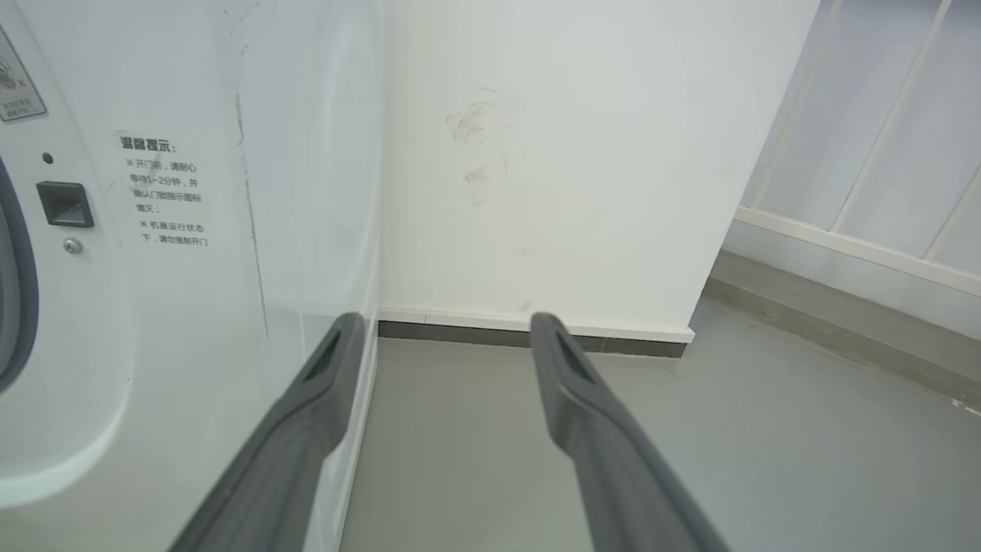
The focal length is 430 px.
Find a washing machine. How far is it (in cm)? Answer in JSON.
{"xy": [138, 132], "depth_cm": 17.1}
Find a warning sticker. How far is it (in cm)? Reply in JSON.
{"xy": [162, 177], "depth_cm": 18.0}
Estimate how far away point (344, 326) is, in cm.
10.4
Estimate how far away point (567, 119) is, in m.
0.749
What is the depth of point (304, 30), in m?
0.243
